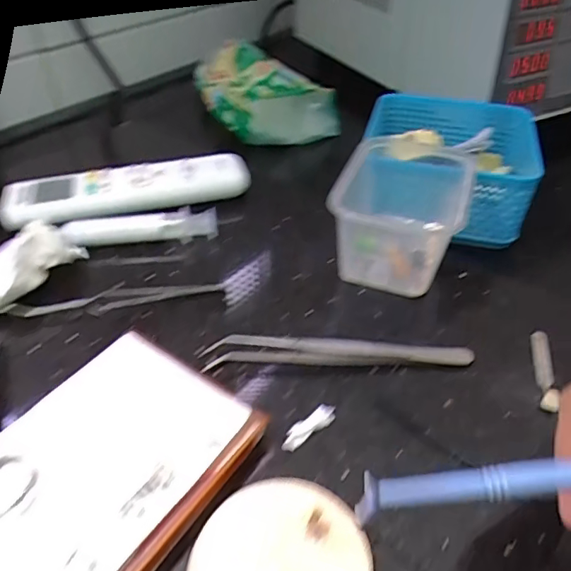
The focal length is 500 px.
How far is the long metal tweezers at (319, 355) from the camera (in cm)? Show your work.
Edge pixels: (198, 355), (471, 350)
Physical span parallel to the image plane ≈ 15.0 cm
Span in pixels = √((471 − 198)² + (355 − 350)²) = 273 px
Depth = focal length × physical span / span in pixels = 500 × 15.0 / 273 = 27.5 cm
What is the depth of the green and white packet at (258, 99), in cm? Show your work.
Edge pixels: (200, 62), (333, 136)
Physical span parallel to the image plane ≈ 17.2 cm
Span in pixels = √((333 − 200)² + (136 − 62)²) = 152 px
Depth = focal length × physical span / span in pixels = 500 × 17.2 / 152 = 56.6 cm
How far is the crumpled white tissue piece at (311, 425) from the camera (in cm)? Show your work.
Edge pixels: (281, 447), (335, 407)
Physical span parallel to the image plane ≈ 3.3 cm
Span in pixels = √((335 − 281)² + (447 − 407)²) = 67 px
Depth = focal length × physical span / span in pixels = 500 × 3.3 / 67 = 24.6 cm
